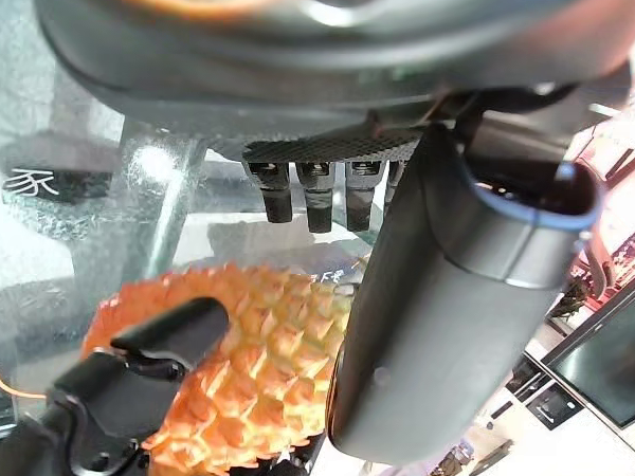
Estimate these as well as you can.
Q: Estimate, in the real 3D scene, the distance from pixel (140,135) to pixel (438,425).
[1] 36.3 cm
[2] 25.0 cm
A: [2]
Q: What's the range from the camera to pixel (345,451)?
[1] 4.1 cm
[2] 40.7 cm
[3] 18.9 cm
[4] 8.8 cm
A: [4]
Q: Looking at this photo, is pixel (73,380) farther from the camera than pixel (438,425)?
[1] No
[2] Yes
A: [2]
